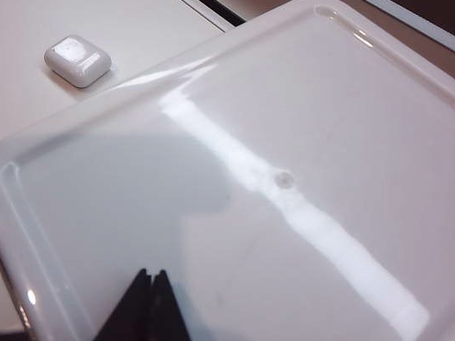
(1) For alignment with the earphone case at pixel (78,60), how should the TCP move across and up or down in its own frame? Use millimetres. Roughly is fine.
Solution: Go 97 mm to the left and 41 mm down.
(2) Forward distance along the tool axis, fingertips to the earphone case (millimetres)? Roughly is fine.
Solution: Approximately 268 mm.
